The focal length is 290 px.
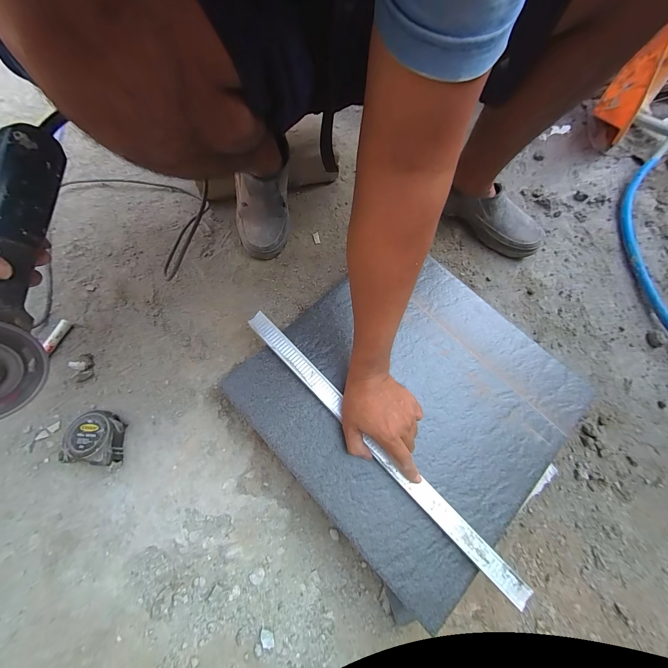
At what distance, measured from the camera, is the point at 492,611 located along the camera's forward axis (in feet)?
1.348

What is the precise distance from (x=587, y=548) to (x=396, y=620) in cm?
33.1

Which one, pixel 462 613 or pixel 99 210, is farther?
pixel 99 210

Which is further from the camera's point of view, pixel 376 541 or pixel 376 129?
pixel 376 541

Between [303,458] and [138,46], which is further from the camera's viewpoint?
[303,458]

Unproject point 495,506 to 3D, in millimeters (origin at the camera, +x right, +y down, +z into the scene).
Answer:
(212, 227, 379)

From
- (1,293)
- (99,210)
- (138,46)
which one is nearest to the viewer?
(138,46)

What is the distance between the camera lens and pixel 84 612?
1.184 ft

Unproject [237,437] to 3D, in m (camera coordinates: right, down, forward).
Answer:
(-0.152, 0.163, 0.453)

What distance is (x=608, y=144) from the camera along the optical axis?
734mm

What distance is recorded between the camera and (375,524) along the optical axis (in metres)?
0.366

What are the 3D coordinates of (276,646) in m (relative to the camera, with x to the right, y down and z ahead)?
(-0.072, 0.388, 0.359)

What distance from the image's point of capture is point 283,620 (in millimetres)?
371

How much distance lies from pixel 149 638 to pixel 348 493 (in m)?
0.301

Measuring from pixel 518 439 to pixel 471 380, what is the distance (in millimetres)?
99

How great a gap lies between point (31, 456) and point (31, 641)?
0.219m

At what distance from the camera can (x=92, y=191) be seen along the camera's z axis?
61.4cm

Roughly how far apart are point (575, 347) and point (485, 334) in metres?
0.265

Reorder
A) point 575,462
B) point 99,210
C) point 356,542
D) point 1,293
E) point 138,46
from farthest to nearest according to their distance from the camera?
point 99,210, point 575,462, point 356,542, point 1,293, point 138,46

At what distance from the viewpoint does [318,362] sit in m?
0.430

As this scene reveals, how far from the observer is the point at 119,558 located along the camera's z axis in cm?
38.4

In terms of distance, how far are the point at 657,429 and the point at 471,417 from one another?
16.27 inches

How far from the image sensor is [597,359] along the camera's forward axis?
56.6 cm
